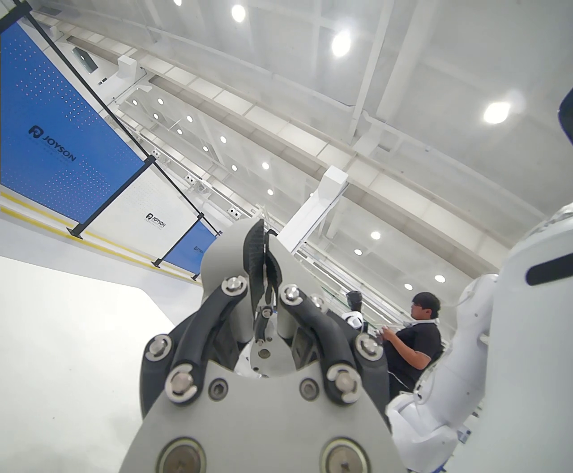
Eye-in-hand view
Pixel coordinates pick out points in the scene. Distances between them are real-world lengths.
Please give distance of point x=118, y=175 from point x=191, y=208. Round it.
Roughly 124 centimetres
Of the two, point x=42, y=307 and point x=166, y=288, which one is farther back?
Point x=166, y=288
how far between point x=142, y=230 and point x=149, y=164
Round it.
Roughly 94 centimetres
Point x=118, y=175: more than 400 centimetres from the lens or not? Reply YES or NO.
NO
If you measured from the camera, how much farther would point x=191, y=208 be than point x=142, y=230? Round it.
Roughly 49 centimetres
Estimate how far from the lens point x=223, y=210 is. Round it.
Roughly 647 centimetres
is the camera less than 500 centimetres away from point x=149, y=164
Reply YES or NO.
YES
